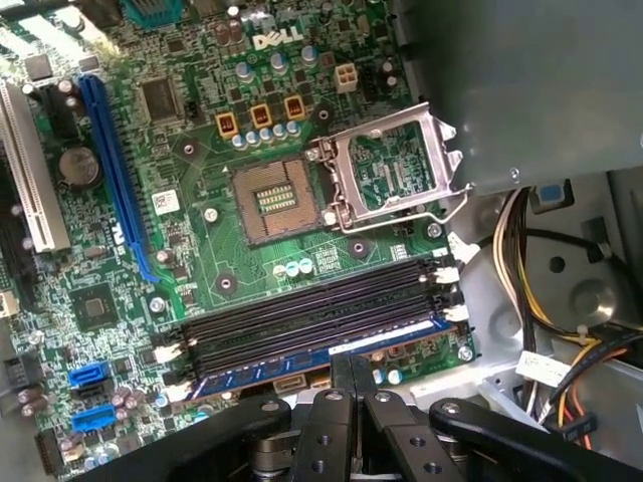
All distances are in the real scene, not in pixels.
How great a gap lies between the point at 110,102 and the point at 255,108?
8.0cm

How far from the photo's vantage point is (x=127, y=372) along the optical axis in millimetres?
218

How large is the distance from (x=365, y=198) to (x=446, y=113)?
0.196 feet

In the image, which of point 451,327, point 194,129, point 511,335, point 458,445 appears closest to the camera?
point 458,445

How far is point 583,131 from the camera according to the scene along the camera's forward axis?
0.114 meters

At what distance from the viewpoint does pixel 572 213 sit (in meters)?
0.235

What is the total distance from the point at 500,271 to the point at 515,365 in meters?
0.057

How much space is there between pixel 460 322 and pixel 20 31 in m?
0.283

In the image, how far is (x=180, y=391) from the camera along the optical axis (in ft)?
0.660

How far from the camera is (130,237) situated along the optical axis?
0.204 m

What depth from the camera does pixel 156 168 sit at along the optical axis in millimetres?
214

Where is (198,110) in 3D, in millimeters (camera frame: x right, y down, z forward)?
(-66, -72, 212)

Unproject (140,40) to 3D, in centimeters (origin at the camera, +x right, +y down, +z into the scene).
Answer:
(-9.8, -11.0, 21.1)

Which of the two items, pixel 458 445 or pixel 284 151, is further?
pixel 284 151

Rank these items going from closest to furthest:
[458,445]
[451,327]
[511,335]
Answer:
1. [458,445]
2. [451,327]
3. [511,335]

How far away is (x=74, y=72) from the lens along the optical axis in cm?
21.0

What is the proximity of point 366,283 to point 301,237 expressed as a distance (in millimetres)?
43

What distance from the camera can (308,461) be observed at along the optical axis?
0.264 ft

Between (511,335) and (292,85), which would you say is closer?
(292,85)

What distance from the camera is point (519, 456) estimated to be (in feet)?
0.288

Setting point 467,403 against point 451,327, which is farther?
point 451,327

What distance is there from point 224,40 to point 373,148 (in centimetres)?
9.8

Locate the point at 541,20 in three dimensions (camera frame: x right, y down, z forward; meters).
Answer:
(0.066, -0.068, 0.119)
